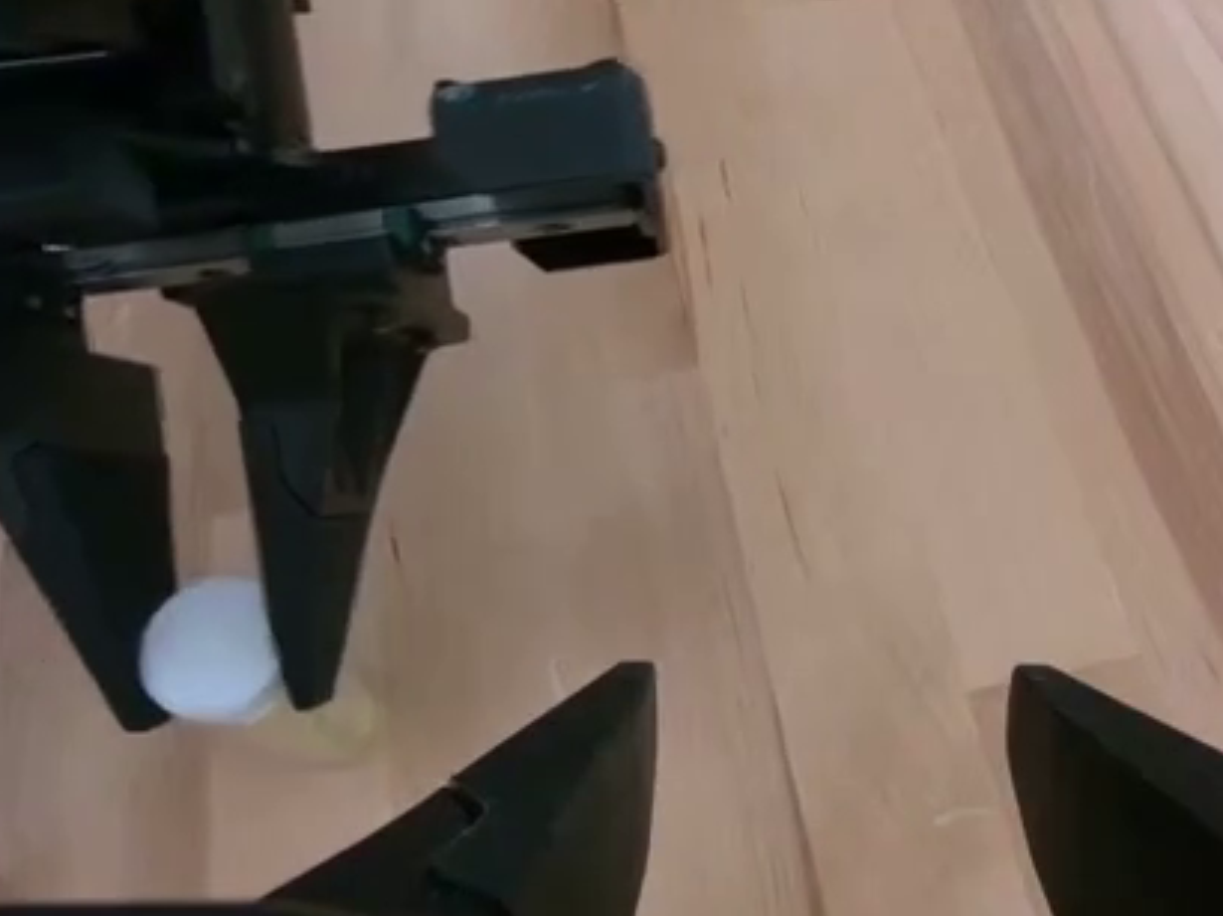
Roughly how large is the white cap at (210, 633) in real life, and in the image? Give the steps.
True size: about 2.7 cm
Opposite edges: (210, 580), (210, 723)
Size in pixels = 723 - 580 = 143 px
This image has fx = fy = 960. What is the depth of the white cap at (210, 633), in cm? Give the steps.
Depth = focal length * true size / size in pixels = 960 * 2.7 / 143 = 18.1 cm
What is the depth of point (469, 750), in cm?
22.9
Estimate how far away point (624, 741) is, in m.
0.085
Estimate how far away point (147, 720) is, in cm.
17.7
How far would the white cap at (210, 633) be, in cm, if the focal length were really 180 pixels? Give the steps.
Depth = focal length * true size / size in pixels = 180 * 2.7 / 143 = 3.4 cm
